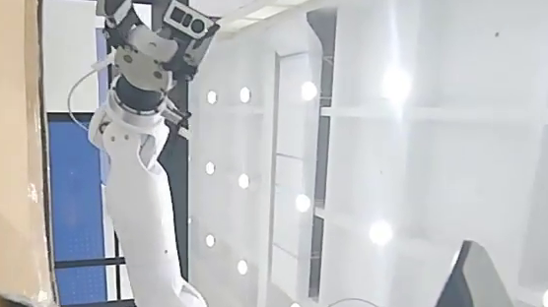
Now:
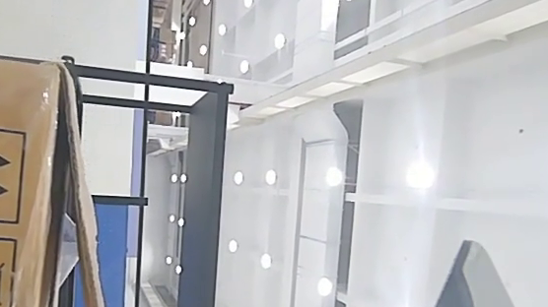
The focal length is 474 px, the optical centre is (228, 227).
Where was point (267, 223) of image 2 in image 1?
[243, 143]
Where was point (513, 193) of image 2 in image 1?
[487, 98]
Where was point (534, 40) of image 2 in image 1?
out of view
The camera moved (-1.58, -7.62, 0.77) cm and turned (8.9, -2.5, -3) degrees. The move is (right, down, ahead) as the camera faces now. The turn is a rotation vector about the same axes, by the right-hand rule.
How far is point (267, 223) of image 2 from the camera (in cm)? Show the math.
Match in image 1: (243, 143)
Lens distortion: small
Corrected for the turn = (243, 143) rotated by (-8.9, 2.5, 3) degrees = (266, 219)
Shift in y = 219 - 223 = -4 px, too small to triangulate
Depth by eye ~ 753.0 cm
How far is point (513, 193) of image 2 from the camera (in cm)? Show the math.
Match in image 1: (487, 98)
Lens distortion: too large to triangulate
Depth by eye ~ 459.4 cm
